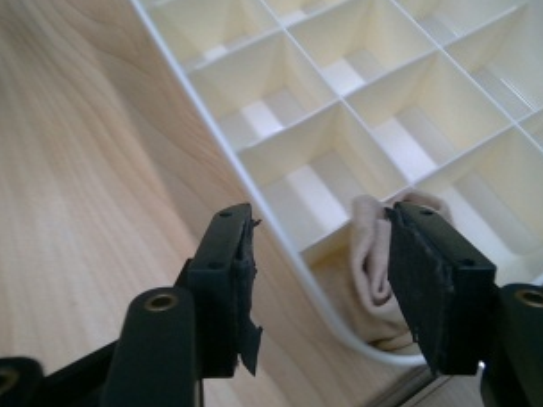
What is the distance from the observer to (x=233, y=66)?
22.1cm

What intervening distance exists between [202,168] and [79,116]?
0.095 meters

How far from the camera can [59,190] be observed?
243 millimetres

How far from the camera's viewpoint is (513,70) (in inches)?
9.49

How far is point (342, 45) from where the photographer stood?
0.254 metres

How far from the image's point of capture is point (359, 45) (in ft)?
0.859

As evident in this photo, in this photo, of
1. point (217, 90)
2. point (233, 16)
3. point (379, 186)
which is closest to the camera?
point (379, 186)

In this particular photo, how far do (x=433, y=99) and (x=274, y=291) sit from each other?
14.7 centimetres

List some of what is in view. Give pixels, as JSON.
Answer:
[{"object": "rolled beige cloth", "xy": [374, 259]}]

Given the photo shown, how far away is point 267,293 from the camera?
0.209 metres

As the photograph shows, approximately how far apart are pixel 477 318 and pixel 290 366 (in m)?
0.142

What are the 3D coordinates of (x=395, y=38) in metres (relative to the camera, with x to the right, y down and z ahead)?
(0.076, -0.101, 0.234)

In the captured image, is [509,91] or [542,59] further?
[509,91]

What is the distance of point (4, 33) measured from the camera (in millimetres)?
300

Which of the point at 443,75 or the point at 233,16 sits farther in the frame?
the point at 233,16

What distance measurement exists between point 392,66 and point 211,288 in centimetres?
22.4

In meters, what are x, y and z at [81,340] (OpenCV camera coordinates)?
(-0.100, 0.072, 0.207)

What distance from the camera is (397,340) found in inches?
7.37
